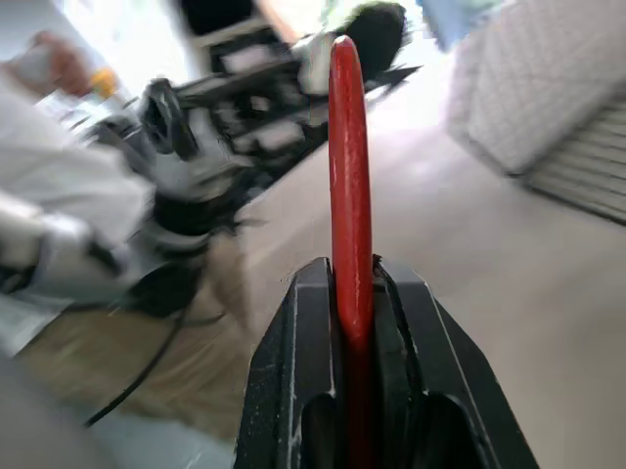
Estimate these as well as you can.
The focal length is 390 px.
Estimate the camera's range to the opener @ x=350, y=195.
A) 1 inch B) 6 inches C) 3 inches
C
I need to know which of the spot at x=373, y=292 and the spot at x=188, y=234 is farther from the camera.
A) the spot at x=373, y=292 B) the spot at x=188, y=234
B
Report the depth value at the spot at x=394, y=278.
A) 3 inches B) 2 inches C) 6 inches
A
Range to the spot at x=342, y=224? No need to be exact.
3 inches.
